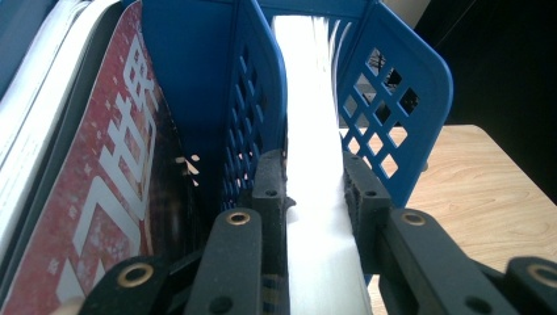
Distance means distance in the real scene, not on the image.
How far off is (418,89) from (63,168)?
15.1 cm

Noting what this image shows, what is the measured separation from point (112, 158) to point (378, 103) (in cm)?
14.6

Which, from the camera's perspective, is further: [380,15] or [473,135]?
[473,135]

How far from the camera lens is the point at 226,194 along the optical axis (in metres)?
0.227

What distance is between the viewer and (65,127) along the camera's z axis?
75 mm

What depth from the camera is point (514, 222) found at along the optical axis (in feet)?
1.541

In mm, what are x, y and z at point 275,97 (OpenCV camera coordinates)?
(-1, -19, 89)

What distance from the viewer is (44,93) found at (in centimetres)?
8.2

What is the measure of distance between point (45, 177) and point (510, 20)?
1.714 m

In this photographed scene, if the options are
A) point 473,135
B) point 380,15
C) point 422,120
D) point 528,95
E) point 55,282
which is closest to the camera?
point 55,282

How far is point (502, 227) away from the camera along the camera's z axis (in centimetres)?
45.6

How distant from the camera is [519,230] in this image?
1.511 feet

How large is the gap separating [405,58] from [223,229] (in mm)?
137

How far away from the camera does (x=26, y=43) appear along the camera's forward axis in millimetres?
95

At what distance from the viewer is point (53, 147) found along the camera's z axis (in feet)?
0.232

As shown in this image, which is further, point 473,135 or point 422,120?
point 473,135

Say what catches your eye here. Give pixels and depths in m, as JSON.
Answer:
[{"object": "red-covered magazine", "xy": [112, 197], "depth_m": 0.090}]

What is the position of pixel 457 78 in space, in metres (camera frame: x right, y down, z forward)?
(0.949, -0.423, 1.504)
